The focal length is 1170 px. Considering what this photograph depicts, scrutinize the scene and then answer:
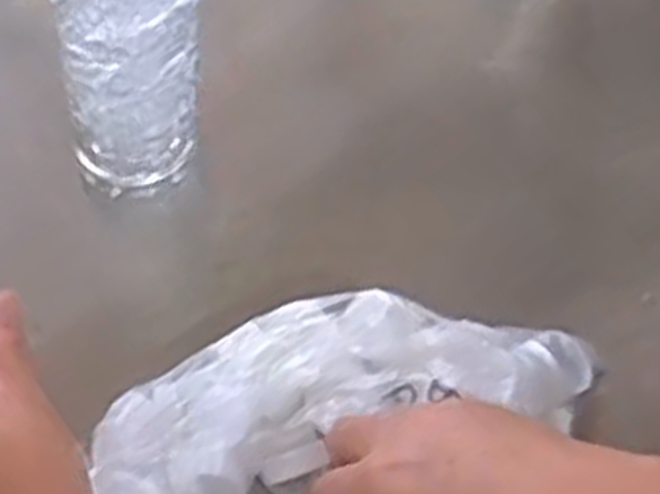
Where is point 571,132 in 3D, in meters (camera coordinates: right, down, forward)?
(0.123, -0.058, 0.636)

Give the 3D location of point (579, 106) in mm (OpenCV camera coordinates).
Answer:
(128, -73, 644)

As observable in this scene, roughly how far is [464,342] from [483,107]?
154 millimetres

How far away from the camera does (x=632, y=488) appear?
41.7cm

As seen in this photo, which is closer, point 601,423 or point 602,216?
point 601,423

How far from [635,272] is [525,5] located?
158 millimetres

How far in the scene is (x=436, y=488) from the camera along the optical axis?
425 millimetres

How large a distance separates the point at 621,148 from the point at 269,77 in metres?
0.198

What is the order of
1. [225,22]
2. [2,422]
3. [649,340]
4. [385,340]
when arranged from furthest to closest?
[225,22]
[649,340]
[385,340]
[2,422]

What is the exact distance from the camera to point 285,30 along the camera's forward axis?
2.334 ft

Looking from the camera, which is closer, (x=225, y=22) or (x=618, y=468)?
(x=618, y=468)

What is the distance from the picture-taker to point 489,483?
42.1 cm

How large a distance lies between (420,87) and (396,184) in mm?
57

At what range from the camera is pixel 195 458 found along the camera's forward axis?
1.619ft

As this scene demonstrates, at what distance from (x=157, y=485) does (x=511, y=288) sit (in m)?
0.203

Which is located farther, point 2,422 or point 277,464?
point 277,464

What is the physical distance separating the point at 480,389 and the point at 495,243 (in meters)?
0.112

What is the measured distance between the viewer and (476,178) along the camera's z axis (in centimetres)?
61.2

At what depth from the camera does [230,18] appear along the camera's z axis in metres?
0.737

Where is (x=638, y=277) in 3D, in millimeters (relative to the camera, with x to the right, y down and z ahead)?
(149, 16, 597)

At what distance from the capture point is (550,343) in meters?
0.548

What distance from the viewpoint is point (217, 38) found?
2.382 ft

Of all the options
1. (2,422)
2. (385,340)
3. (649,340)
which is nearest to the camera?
(2,422)
